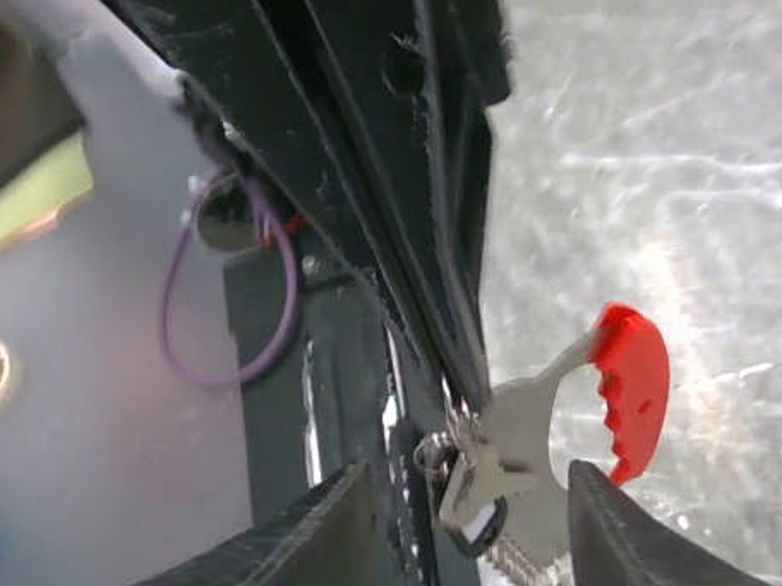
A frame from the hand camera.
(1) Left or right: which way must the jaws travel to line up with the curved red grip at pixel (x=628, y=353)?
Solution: right
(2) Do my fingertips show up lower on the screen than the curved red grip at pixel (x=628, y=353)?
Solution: yes
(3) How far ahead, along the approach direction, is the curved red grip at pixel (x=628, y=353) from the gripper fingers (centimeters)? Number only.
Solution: 6.2
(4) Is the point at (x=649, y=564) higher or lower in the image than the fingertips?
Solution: lower
